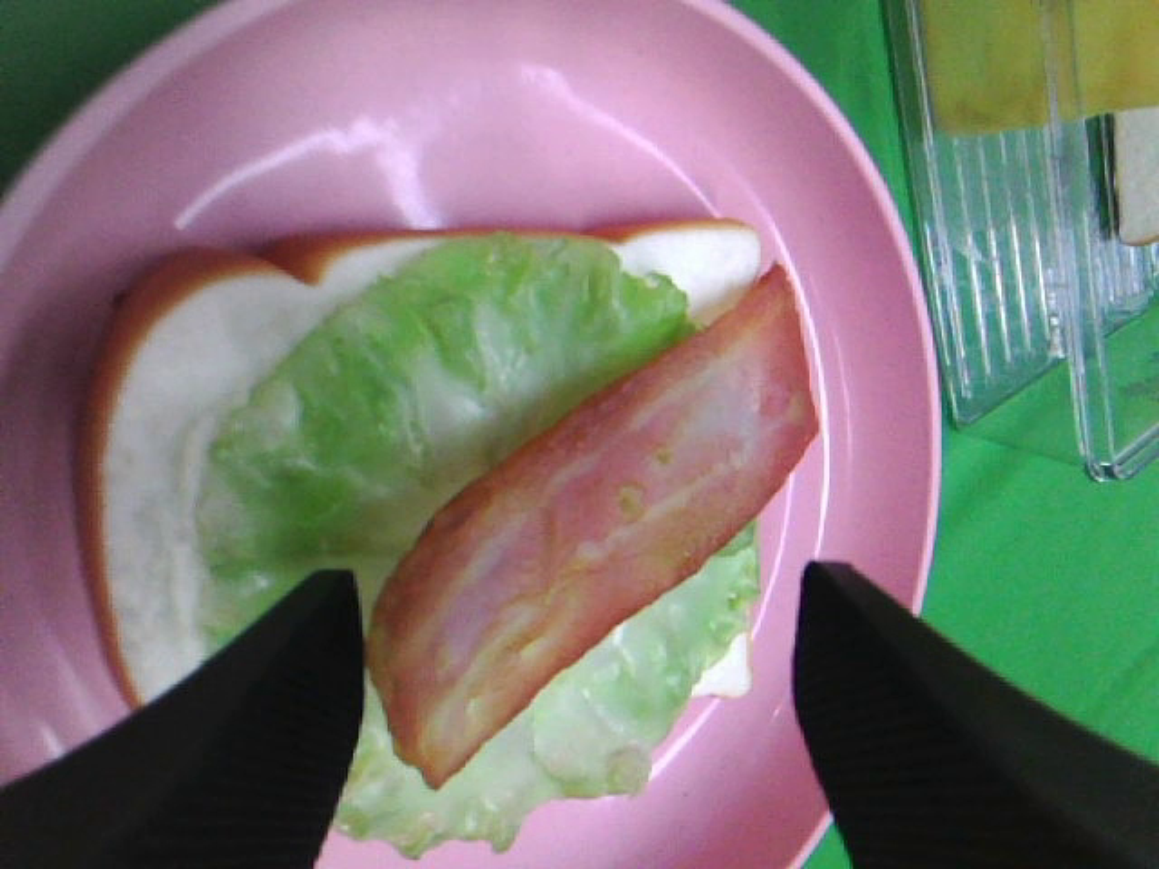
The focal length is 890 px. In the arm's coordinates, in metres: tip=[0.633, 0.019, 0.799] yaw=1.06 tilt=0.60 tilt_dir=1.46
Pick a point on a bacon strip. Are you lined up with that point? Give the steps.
Bacon strip: at (609, 507)
Going straight down, the gripper lands at: (478, 567)
Error right in the picture ≈ 0.028 m
Error up in the picture ≈ 0.004 m
Picture right, in the arm's axes = (cos(yaw), sin(yaw)) = (cos(1.06), sin(1.06)) = (0.489, 0.872)
Picture up, in the arm's axes = (-sin(yaw), cos(yaw)) = (-0.872, 0.489)
Move = error right × picture right + error up × picture up = 0.028 × (0.489, 0.872) + 0.004 × (-0.872, 0.489) = (0.010, 0.026) m
Goal = tip + move = (0.633, 0.019) + (0.010, 0.026) = (0.643, 0.045) m
Length of the move = √(0.010² + 0.026²) = 0.028 m
Lined up (within 0.02 m)? 0.028 ≥ 0.02, so no
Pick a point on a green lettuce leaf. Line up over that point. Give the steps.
Green lettuce leaf: at (473, 348)
Going straight down, the gripper lands at: (478, 567)
Error right in the picture ≈ 0.004 m
Error up in the picture ≈ 0.034 m
Picture right, in the arm's axes = (cos(yaw), sin(yaw)) = (cos(1.06), sin(1.06)) = (0.489, 0.872)
Picture up, in the arm's axes = (-sin(yaw), cos(yaw)) = (-0.872, 0.489)
Move = error right × picture right + error up × picture up = 0.004 × (0.489, 0.872) + 0.034 × (-0.872, 0.489) = (-0.028, 0.020) m
Goal = tip + move = (0.633, 0.019) + (-0.028, 0.020) = (0.605, 0.039) m
Length of the move = √((-0.028)² + 0.020²) = 0.034 m
Lined up before moving (within 0.02 m)? 0.034 ≥ 0.02, so no
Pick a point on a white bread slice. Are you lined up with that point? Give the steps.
White bread slice: at (203, 326)
Going straight down, the gripper lands at: (478, 567)
Error right in the picture ≈ -0.036 m
Error up in the picture ≈ 0.038 m
Picture right, in the arm's axes = (cos(yaw), sin(yaw)) = (cos(1.06), sin(1.06)) = (0.489, 0.872)
Picture up, in the arm's axes = (-sin(yaw), cos(yaw)) = (-0.872, 0.489)
Move = error right × picture right + error up × picture up = -0.036 × (0.489, 0.872) + 0.038 × (-0.872, 0.489) = (-0.051, -0.013) m
Goal = tip + move = (0.633, 0.019) + (-0.051, -0.013) = (0.582, 0.006) m
Length of the move = √((-0.051)² + (-0.013)²) = 0.053 m
Lined up (within 0.02 m)? 0.053 ≥ 0.02, so no
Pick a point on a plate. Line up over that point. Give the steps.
Plate: at (283, 116)
Going straight down, the gripper lands at: (478, 567)
Error right in the picture ≈ -0.022 m
Error up in the picture ≈ 0.072 m
Picture right, in the arm's axes = (cos(yaw), sin(yaw)) = (cos(1.06), sin(1.06)) = (0.489, 0.872)
Picture up, in the arm's axes = (-sin(yaw), cos(yaw)) = (-0.872, 0.489)
Move = error right × picture right + error up × picture up = -0.022 × (0.489, 0.872) + 0.072 × (-0.872, 0.489) = (-0.074, 0.016) m
Goal = tip + move = (0.633, 0.019) + (-0.074, 0.016) = (0.559, 0.035) m
Length of the move = √((-0.074)² + 0.016²) = 0.076 m
Lined up before moving (within 0.02 m)? 0.076 ≥ 0.02, so no
